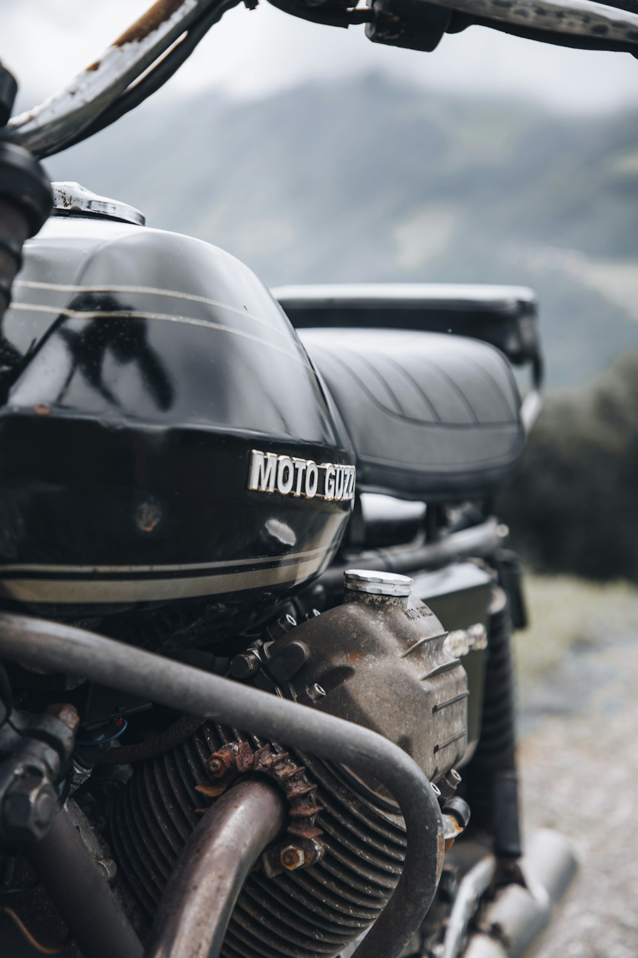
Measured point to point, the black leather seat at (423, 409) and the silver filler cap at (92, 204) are 61.5 centimeters apart.
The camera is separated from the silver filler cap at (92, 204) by 117.7 centimeters.
